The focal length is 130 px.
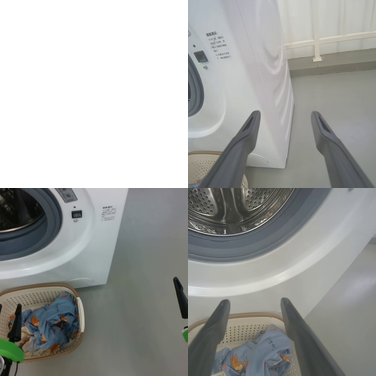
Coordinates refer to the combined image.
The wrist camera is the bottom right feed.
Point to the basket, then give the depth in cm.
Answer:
(248,316), 33.6 cm

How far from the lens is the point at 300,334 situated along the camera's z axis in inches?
2.87

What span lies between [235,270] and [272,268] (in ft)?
0.25

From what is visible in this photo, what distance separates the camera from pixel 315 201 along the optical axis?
0.20m

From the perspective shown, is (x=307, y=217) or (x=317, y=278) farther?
(x=317, y=278)

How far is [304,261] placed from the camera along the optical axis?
0.28 m

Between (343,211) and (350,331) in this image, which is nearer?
(343,211)

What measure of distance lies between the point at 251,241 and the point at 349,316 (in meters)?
0.58

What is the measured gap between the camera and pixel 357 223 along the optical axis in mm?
238

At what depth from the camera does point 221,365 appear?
0.985 feet

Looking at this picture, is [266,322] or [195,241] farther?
[266,322]

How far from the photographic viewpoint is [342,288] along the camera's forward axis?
2.498 ft

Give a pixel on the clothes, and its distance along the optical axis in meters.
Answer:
(259, 355), 0.279 meters

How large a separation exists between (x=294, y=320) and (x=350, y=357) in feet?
1.71

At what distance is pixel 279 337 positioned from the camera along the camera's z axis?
315mm

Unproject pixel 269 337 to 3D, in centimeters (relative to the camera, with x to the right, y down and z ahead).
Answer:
(-3.1, 13.8, 31.8)

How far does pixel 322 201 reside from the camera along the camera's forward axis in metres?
0.20

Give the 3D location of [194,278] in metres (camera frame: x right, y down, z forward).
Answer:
(-0.167, -0.006, 0.220)

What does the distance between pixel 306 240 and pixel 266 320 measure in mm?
236
